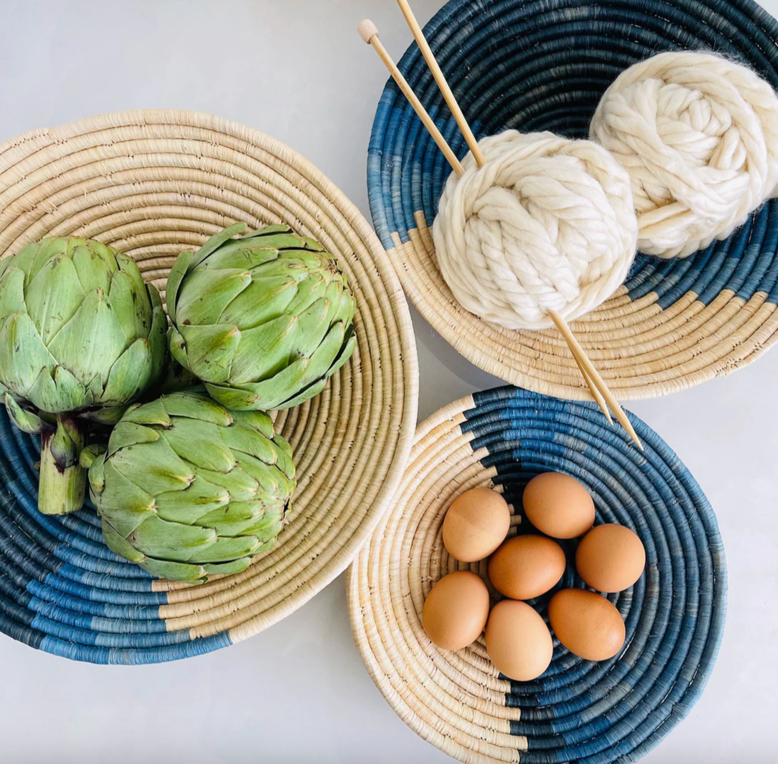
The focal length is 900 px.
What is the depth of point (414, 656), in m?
0.641
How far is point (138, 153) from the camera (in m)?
0.565
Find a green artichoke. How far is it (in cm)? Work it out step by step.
Pixel: (190, 486)
Endpoints: (91, 489), (293, 483)
Apparent size = √((293 - 91)² + (489 - 483)²) = 202 px
Physical size ≈ 10.8 cm
Depth = focal length · physical size / apparent size = 900 · 10.8 / 202 = 48.1 cm
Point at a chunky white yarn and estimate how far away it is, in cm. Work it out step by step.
Pixel: (535, 229)
Endpoints: (445, 279), (628, 178)
Apparent size = √((628 - 445)² + (279 - 178)²) = 209 px
Physical size ≈ 13.5 cm
Depth = focal length · physical size / apparent size = 900 · 13.5 / 209 = 58.1 cm
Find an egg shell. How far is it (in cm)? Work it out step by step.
Pixel: (518, 641)
Endpoints: (503, 600), (533, 678)
Apparent size = √((533 - 503)² + (678 - 600)²) = 84 px
Physical size ≈ 5.8 cm
Depth = focal length · physical size / apparent size = 900 · 5.8 / 84 = 62.1 cm
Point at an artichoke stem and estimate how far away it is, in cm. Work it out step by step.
Pixel: (61, 470)
Endpoints: (59, 514), (64, 417)
Apparent size = √((64 - 59)² + (514 - 417)²) = 97 px
Physical size ≈ 5.6 cm
Depth = focal length · physical size / apparent size = 900 · 5.6 / 97 = 52.0 cm
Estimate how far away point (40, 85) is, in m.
0.695
